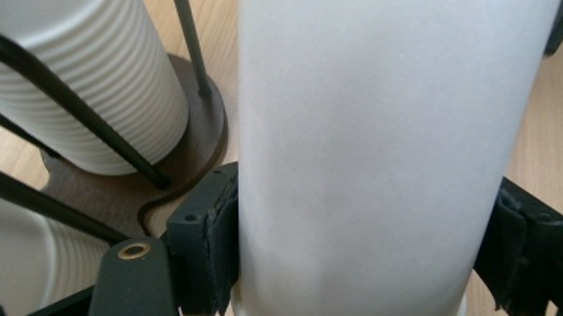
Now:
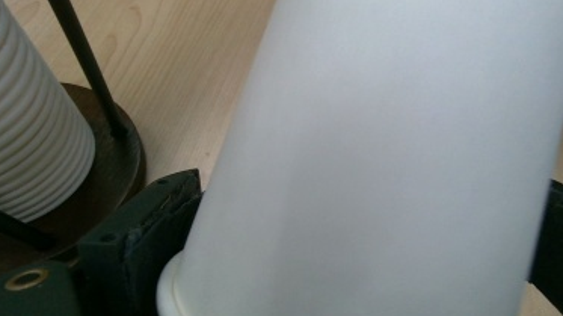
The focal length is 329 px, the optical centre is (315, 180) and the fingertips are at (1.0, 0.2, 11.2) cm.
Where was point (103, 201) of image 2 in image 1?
[198, 151]
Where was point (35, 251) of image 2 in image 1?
[156, 189]
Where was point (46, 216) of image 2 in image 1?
[159, 162]
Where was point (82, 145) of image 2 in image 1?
[180, 104]
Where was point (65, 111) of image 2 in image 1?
[171, 75]
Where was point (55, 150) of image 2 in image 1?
[165, 108]
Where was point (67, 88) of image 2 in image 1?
[170, 58]
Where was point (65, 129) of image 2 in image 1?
[168, 90]
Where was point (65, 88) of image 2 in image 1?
[169, 57]
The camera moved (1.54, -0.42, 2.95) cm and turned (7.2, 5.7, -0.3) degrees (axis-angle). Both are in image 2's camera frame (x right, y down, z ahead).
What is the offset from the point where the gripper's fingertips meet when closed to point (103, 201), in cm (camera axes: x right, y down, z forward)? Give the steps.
Match in image 1: (198, 151)
Lens distortion: small
Corrected for the turn = (198, 151) rotated by (-7.2, -5.7, 0.3) degrees = (160, 191)
Parallax in x = 160 - 103 = 57 px
Pixels from centre = 160 - 315 = -155 px
Depth = (focal length × move right - pixels from centre × move ahead) / parallax = (329 × 1.54 - (-155) × 2.95) / 57 = (506.66 - (-457.25)) / 57 = 963.91 / 57 = 16.9 cm
Right of the camera = (x - centre x) × depth / focal length = (103 - 315) × 16.9 / 329 = -10.9 cm
Down from the camera = (y - centre y) × depth / focal length = (201 - 180) × 16.9 / 329 = 1.1 cm
From the fingertips = (right, down, depth) - fingertips = (-10.9, 1.1, 16.9) - (1.0, 0.2, 11.2) = (-11.9, 0.9, 5.7) cm
Between the fingers? no
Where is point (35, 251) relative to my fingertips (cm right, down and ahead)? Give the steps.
Match in image 1: (156, 189)
Lens distortion: small
Corrected for the turn = (156, 189) rotated by (-7.2, -5.7, 0.3) degrees = (111, 231)
Parallax in x = 111 - 35 = 76 px
Pixels from centre = 111 - 315 = -204 px
Depth = (focal length × move right - pixels from centre × move ahead) / parallax = (329 × 1.54 - (-204) × 2.95) / 76 = (506.66 - (-601.8)) / 76 = 1108.46 / 76 = 14.6 cm
Right of the camera ≈ -12.6 cm
Down from the camera ≈ 3.2 cm
From the fingertips = (right, down, depth) - fingertips = (-12.6, 3.2, 14.6) - (1.0, 0.2, 11.2) = (-13.6, 3.0, 3.4) cm
Between the fingers? no
